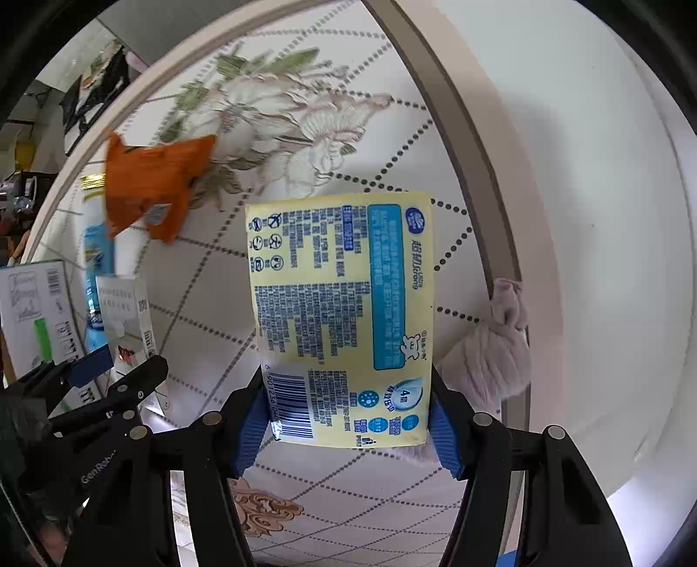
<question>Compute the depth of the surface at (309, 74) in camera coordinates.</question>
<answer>about 0.121 metres</answer>
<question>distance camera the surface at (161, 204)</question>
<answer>about 0.129 metres</answer>
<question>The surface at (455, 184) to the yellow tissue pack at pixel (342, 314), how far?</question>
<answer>about 0.097 metres</answer>
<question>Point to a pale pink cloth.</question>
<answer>(497, 345)</answer>
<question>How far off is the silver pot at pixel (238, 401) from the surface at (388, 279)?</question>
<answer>not in frame</answer>
